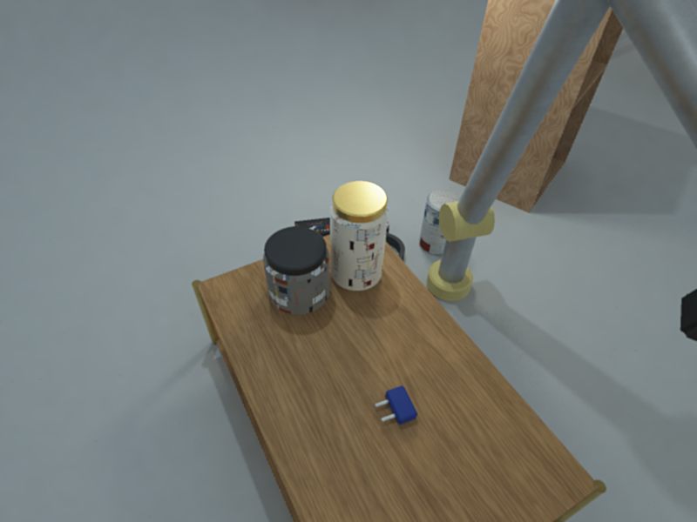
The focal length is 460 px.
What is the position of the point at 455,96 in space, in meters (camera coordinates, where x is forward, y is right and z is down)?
(1.427, 0.332, -0.513)

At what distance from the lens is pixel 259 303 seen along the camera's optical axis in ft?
2.17

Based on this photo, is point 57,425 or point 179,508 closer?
point 179,508

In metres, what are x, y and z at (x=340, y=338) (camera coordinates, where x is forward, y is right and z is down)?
(0.622, -0.011, 0.106)

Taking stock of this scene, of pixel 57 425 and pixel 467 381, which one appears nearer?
pixel 467 381

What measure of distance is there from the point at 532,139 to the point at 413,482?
2.393 ft

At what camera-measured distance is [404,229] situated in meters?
1.00

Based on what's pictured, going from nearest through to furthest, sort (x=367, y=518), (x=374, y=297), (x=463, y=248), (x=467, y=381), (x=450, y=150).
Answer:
(x=367, y=518), (x=467, y=381), (x=374, y=297), (x=463, y=248), (x=450, y=150)

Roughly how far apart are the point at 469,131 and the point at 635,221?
0.43m

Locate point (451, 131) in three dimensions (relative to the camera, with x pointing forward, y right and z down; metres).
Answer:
(1.283, 0.288, -0.361)

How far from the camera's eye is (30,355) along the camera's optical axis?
0.77 metres

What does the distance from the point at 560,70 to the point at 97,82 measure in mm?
1439

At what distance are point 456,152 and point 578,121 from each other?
314 millimetres

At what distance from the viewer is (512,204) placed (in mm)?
1063

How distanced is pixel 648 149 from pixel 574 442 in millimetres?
928

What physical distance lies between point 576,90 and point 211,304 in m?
0.74

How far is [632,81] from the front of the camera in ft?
5.00

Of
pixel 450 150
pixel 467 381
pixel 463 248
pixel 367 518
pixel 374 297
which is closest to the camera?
pixel 367 518

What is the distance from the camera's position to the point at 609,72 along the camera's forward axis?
1.56 meters

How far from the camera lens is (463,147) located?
105.2cm

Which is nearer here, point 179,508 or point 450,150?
point 179,508

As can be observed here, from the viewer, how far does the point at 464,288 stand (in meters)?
0.85

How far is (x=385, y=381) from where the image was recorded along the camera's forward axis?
22.82 inches
